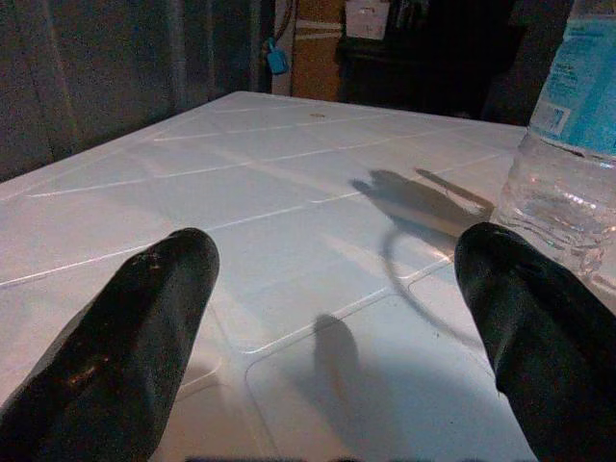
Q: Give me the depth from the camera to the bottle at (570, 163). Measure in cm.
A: I'd estimate 18.8 cm.
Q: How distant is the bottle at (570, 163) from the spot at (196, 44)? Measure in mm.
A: Around 554 mm, point to point.
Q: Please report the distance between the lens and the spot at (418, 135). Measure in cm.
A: It's roughly 56.6 cm from the lens.
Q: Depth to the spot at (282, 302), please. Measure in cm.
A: The camera is 20.9 cm from the spot at (282, 302).
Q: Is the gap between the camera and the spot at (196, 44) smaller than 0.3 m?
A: no
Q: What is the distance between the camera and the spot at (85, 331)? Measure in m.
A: The spot at (85, 331) sits about 0.061 m away.
